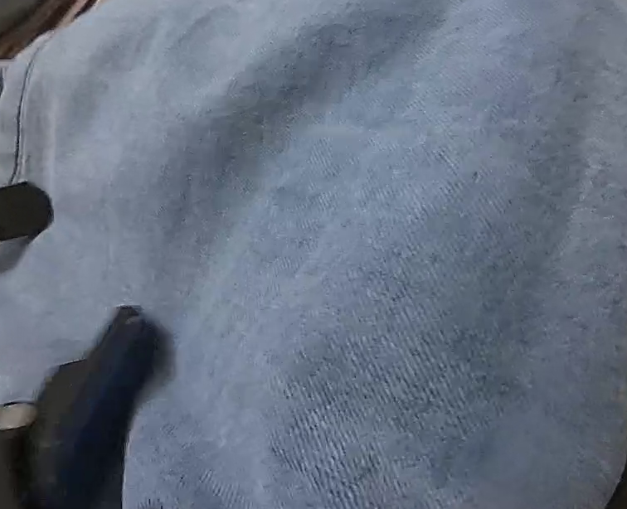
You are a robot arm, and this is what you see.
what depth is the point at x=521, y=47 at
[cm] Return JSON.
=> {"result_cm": 7.1}
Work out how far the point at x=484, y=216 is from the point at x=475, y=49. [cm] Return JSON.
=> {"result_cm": 3.0}
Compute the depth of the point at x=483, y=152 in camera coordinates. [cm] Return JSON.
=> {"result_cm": 6.8}
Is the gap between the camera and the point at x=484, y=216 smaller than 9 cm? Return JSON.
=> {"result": true}
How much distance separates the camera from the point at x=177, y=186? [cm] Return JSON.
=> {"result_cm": 11.2}
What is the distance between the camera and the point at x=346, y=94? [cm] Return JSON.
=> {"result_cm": 9.0}
